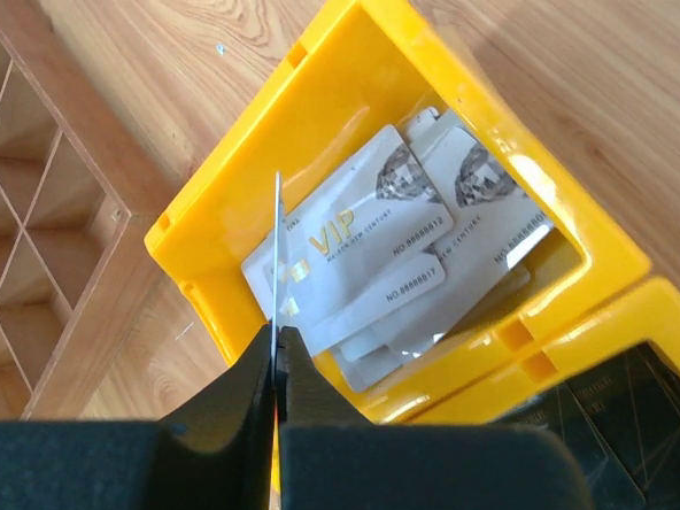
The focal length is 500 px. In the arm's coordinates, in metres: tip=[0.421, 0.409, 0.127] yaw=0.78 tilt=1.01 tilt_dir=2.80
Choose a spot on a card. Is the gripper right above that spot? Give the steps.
Card: pixel (371, 217)
Going straight down, the gripper lands at: (386, 319)
Gap right in the image ≈ -0.007 m
Gap up in the image ≈ 0.044 m
Image right, in the arm's axes = (cos(yaw), sin(yaw)) = (cos(0.78), sin(0.78)) = (0.711, 0.703)
Image up, in the arm's axes = (-sin(yaw), cos(yaw)) = (-0.703, 0.711)
Move = gap right × image right + gap up × image up = -0.007 × (0.711, 0.703) + 0.044 × (-0.703, 0.711) = (-0.036, 0.026) m
Target = tip + move = (0.421, 0.409) + (-0.036, 0.026) = (0.385, 0.435) m
Length of the move = √((-0.036)² + 0.026²) = 0.044 m
Lined up (within 0.02 m)? 0.044 ≥ 0.02, so no
